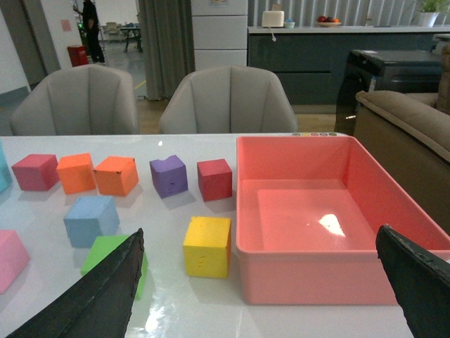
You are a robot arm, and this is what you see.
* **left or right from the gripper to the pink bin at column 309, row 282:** Right.
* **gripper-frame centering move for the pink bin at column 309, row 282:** Right 9.2 centimetres, down 21.1 centimetres.
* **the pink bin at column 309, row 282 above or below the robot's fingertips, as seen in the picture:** Below.
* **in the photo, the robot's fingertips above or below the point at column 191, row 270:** Above.
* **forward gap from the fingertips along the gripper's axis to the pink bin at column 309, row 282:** 14.7 centimetres.
